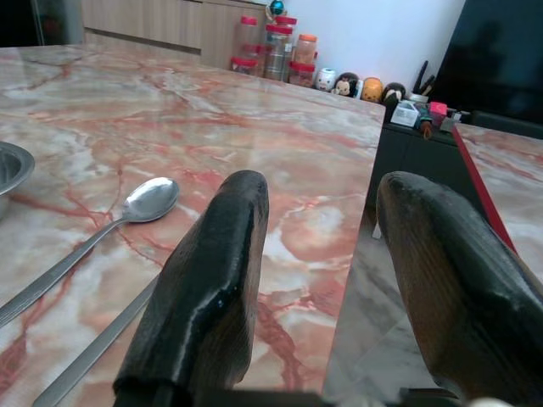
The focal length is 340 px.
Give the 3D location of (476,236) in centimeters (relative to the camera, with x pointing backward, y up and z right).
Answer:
(-6.3, -0.7, 3.8)

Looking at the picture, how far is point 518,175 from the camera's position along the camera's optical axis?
0.53 metres

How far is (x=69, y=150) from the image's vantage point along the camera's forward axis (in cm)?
37.6

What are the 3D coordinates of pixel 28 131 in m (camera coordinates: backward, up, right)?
(-0.403, 0.080, -0.289)

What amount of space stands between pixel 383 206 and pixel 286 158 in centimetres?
35.4

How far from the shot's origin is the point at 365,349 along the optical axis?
3.457 feet

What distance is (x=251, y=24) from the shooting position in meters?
1.36

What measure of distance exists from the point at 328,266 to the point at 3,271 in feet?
0.73

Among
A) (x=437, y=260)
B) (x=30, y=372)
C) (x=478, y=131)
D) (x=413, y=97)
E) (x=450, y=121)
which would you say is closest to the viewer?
(x=437, y=260)

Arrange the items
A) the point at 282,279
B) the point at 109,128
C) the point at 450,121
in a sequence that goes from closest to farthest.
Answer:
1. the point at 282,279
2. the point at 109,128
3. the point at 450,121

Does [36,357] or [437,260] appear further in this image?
[36,357]

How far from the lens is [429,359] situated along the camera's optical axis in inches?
2.88

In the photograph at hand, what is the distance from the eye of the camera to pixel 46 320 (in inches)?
7.53

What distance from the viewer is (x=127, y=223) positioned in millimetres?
278

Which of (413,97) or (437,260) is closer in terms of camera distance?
(437,260)

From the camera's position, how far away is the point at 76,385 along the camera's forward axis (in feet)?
0.54

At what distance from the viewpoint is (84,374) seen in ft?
0.55

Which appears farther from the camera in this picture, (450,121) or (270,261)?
(450,121)

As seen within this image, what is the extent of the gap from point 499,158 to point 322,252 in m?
0.49

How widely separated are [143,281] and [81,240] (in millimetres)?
67

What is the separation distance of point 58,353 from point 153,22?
1.33 meters

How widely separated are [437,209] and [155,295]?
0.187 feet

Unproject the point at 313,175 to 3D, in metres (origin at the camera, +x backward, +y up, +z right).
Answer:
(-0.413, 0.029, 0.051)
